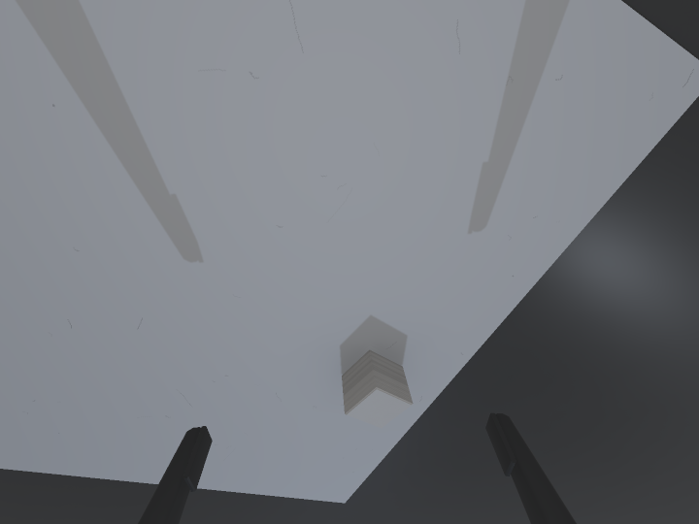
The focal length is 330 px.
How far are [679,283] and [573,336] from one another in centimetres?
5.8

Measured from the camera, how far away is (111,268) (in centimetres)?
13.9

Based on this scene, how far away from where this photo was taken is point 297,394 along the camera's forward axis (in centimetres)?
19.4

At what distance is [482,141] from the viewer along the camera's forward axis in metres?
0.123

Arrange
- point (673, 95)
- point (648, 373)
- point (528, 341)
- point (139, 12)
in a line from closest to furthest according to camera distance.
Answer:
point (139, 12), point (673, 95), point (528, 341), point (648, 373)

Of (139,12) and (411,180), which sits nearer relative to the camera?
(139,12)

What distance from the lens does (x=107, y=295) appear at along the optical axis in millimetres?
146

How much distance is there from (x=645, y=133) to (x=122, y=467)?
33.9cm

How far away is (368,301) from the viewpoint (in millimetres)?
160

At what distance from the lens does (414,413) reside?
8.44 inches

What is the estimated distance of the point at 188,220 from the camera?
0.130m

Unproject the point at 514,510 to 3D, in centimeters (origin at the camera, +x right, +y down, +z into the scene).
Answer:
(16.0, 24.2, 31.6)

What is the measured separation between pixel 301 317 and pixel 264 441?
11.1 centimetres

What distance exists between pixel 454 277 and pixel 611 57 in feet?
0.321

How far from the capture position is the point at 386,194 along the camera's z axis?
132 millimetres

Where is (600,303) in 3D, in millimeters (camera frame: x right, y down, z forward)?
(135, 22, 176)

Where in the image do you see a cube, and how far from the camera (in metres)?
(375, 390), 0.158 metres

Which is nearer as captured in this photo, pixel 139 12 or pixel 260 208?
pixel 139 12
